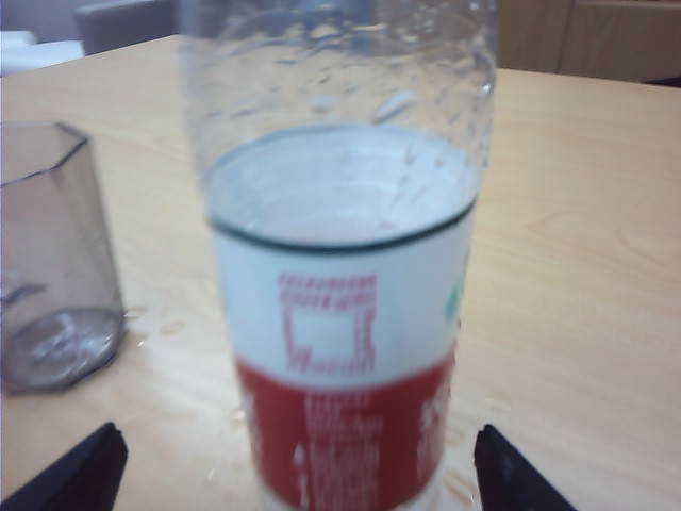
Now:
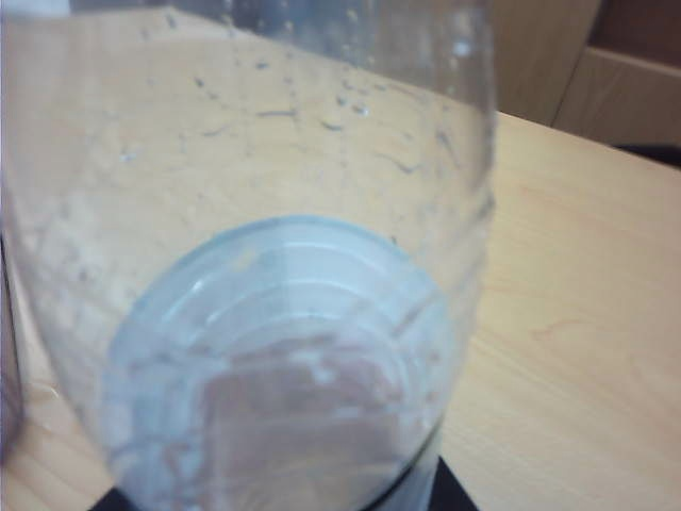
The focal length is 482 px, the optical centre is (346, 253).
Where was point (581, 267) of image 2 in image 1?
[573, 174]
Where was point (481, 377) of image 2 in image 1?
[482, 261]
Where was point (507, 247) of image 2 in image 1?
[502, 170]
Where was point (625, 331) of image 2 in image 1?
[614, 213]
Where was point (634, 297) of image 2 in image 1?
[624, 188]
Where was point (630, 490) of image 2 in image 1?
[617, 318]
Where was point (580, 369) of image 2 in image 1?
[571, 245]
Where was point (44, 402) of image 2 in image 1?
[139, 318]
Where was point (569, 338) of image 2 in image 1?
[561, 225]
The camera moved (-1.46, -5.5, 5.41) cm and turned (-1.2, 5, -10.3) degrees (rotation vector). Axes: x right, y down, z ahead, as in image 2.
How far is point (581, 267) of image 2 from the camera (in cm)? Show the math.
In image 1: (573, 174)
Lens distortion: small
Without the rotation = (573, 174) rotated by (1.2, -5, 10.3) degrees = (535, 204)
Disparity in y = 204 - 267 = -63 px
Pixels from centre = 204 - 253 = -49 px
Depth = (focal length * move down - pixels from centre * move ahead) / disparity = (482 * (-5.5) - (-49) * 5.41) / (-63) = (-2651 - (-265.09)) / (-63) = -2385.91 / (-63) = 37.9 cm
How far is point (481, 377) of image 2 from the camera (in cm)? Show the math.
In image 1: (482, 261)
Lens distortion: small
Without the rotation = (482, 261) rotated by (1.2, -5, 10.3) degrees = (435, 271)
Disparity in y = 271 - 377 = -106 px
Pixels from centre = 271 - 253 = 18 px
Depth = (focal length * move down - pixels from centre * move ahead) / disparity = (482 * (-5.5) - 18 * 5.41) / (-106) = (-2651 - 97.38) / (-106) = -2748.38 / (-106) = 25.9 cm
